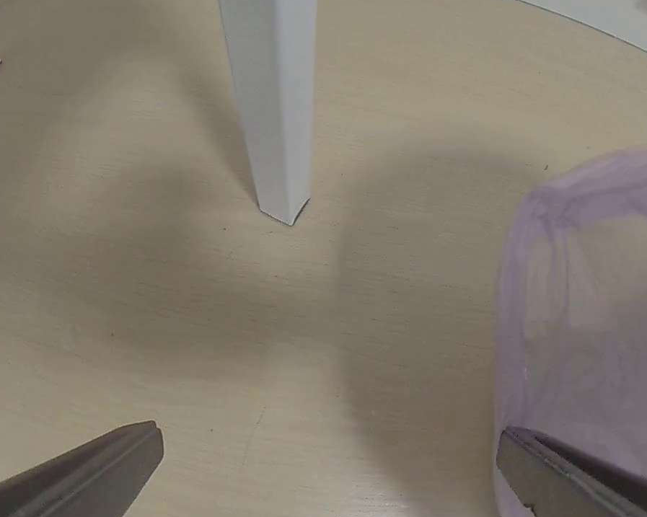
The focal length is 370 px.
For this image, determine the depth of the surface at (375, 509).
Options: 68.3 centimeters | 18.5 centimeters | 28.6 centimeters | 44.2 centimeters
18.5 centimeters
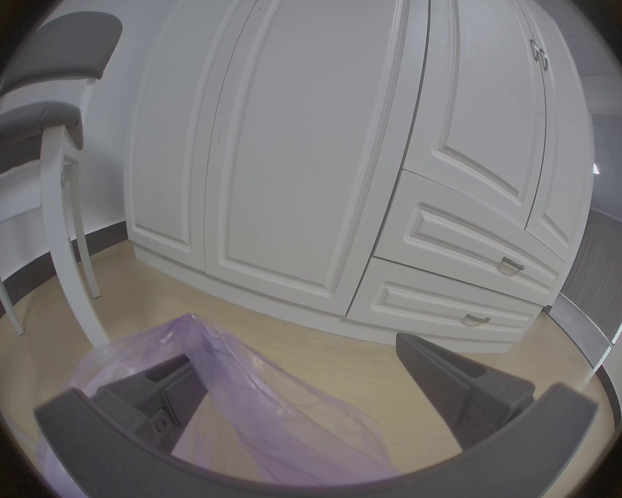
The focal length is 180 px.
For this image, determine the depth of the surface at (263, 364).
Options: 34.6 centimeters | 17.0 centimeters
34.6 centimeters
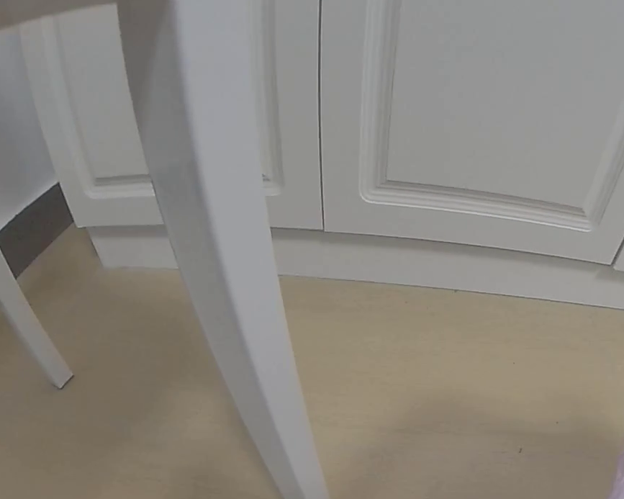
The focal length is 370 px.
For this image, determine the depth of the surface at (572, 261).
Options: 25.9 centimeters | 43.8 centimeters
43.8 centimeters
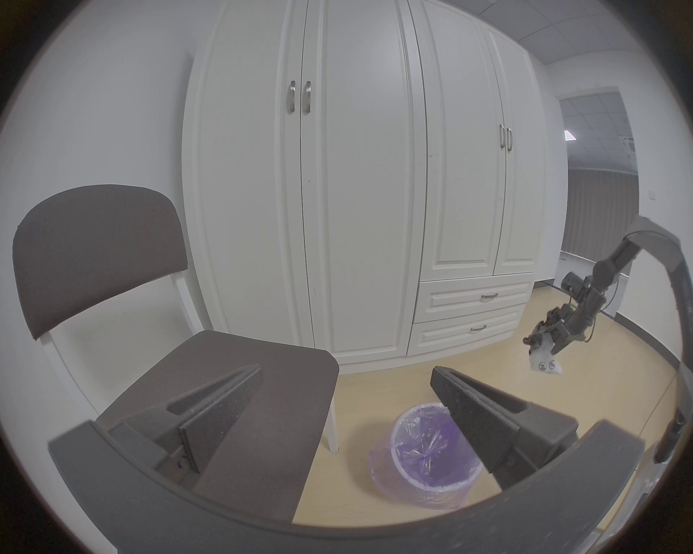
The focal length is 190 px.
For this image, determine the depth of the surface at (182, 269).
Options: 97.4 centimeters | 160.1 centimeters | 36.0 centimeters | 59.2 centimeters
36.0 centimeters
